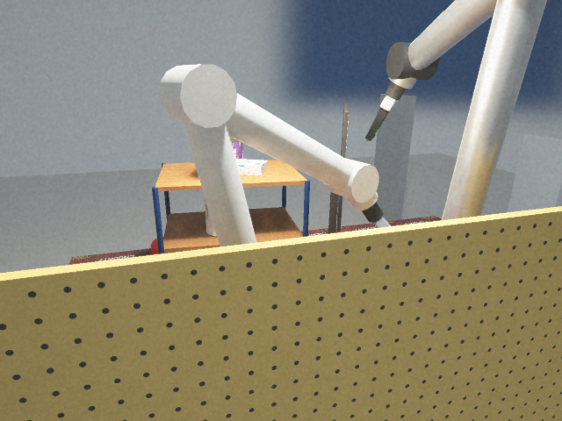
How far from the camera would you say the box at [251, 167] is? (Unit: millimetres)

978 millimetres

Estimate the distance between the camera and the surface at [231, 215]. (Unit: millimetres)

607 millimetres

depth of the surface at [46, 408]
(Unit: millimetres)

500 millimetres

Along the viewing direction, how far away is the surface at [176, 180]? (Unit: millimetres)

930 millimetres

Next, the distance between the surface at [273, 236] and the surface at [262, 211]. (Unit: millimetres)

199 millimetres

